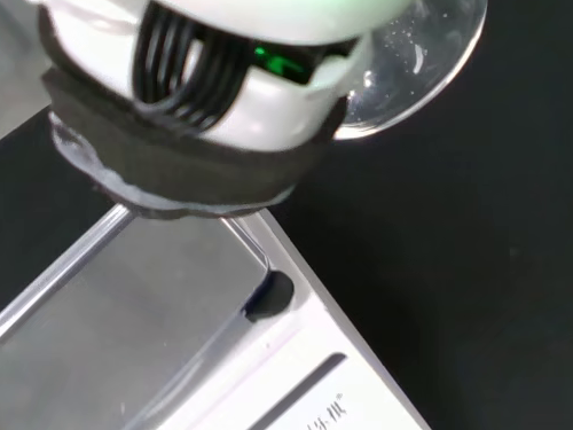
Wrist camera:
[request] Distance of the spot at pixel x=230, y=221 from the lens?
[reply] The spot at pixel x=230, y=221 appears at a camera distance of 40.2 centimeters.
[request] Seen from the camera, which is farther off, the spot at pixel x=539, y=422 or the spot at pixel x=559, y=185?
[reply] Of the spot at pixel x=539, y=422 and the spot at pixel x=559, y=185, the one with the larger depth is the spot at pixel x=559, y=185.
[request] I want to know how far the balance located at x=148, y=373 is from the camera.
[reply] The balance located at x=148, y=373 appears at a camera distance of 37.1 centimeters.
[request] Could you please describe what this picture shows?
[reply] The picture shows a white device with black cables and a dark pad above what appears to be a weighing balance with a flat grey plate, with a clear, rounded object nearby on a black surface.
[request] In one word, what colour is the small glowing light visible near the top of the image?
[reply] Green
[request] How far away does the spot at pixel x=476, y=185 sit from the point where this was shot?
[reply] From the lens, the spot at pixel x=476, y=185 is about 39.2 centimeters away.
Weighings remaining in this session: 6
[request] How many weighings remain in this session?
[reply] There are 6 weighings remaining in this session.
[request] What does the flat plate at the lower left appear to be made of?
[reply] Shiny metal
